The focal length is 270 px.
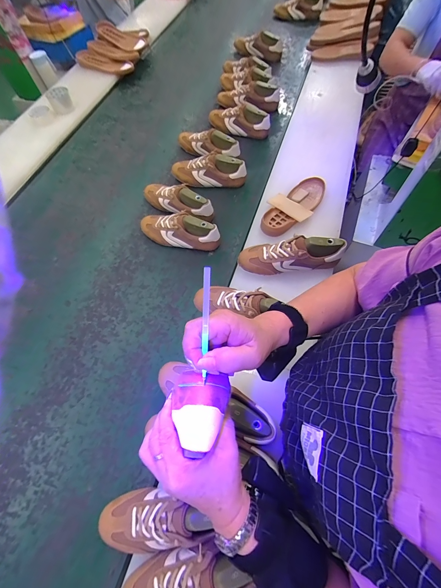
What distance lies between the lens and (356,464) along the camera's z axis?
0.224m

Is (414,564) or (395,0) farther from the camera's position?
(395,0)

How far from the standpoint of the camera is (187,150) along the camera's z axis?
105.2cm

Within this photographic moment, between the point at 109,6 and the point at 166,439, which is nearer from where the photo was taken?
the point at 166,439

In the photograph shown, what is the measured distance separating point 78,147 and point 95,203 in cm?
38.4

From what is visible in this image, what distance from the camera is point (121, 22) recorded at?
186.6cm

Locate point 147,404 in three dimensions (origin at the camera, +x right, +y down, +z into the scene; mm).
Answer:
(-166, 253, 616)

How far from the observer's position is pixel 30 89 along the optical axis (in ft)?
4.819

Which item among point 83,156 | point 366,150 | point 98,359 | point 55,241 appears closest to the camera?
point 98,359

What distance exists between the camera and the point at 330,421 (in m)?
0.268

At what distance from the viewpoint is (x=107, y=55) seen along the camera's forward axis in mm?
1374

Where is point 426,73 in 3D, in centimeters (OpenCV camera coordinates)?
(62.3, -66.6, 81.3)

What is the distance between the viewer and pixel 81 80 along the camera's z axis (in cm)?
125.9

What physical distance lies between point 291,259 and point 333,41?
1.227 metres

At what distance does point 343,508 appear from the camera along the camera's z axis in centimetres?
21.7

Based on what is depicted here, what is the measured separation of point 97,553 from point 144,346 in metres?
0.405

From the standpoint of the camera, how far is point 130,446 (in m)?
0.579

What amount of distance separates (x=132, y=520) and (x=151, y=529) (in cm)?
3.8

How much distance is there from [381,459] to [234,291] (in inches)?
17.95

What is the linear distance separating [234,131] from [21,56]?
46.75 inches

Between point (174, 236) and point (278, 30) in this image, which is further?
point (278, 30)

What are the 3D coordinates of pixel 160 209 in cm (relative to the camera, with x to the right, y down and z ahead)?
(-20.6, -28.8, 92.0)

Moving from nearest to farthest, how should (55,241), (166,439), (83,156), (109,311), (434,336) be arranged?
(434,336), (166,439), (109,311), (55,241), (83,156)
